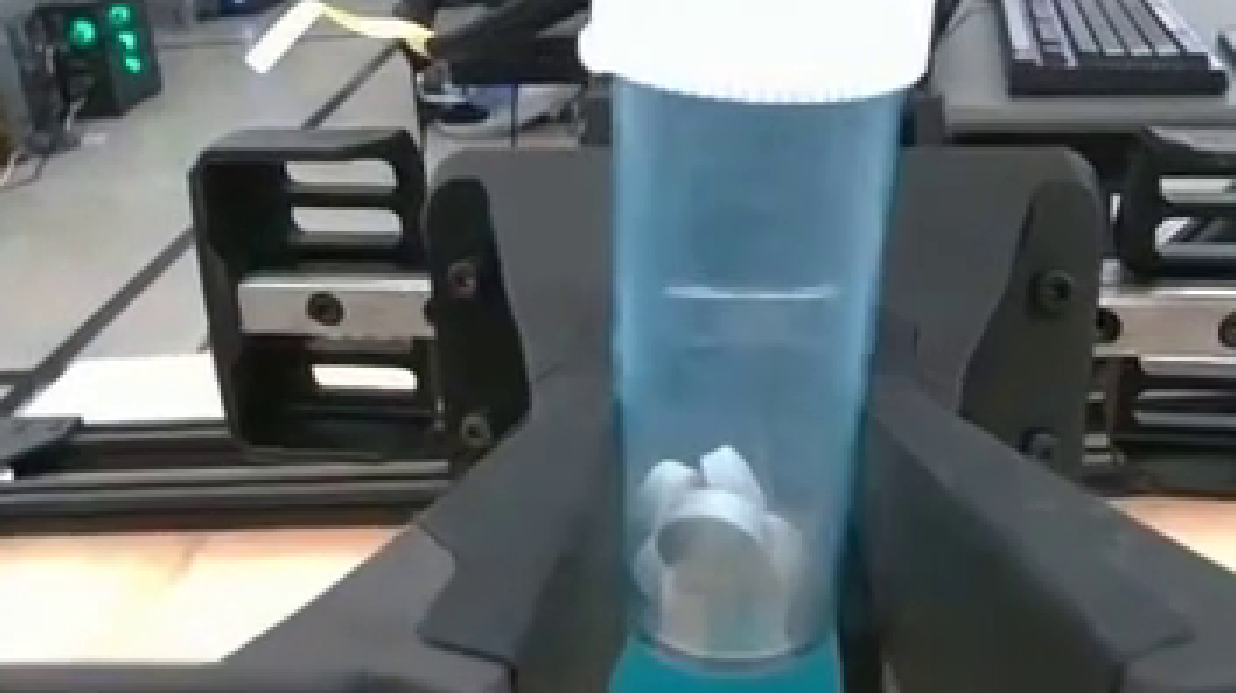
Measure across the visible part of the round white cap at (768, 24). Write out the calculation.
Physical size ≈ 2.6 cm
Edge pixels: (592, 11), (931, 37)
Size in the image = √((931 − 592)² + (37 − 11)²) = 340 px
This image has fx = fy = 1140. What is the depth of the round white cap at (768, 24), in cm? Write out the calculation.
Distance = focal length × physical size ÷ size in the image = 1140 × 2.6 ÷ 340 = 8.7 cm
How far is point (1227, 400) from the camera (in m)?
0.182
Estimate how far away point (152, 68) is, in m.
4.744
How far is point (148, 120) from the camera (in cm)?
450.9
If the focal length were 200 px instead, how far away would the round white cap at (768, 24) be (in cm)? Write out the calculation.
Distance = focal length × physical size ÷ size in the image = 200 × 2.6 ÷ 340 = 1.5 cm
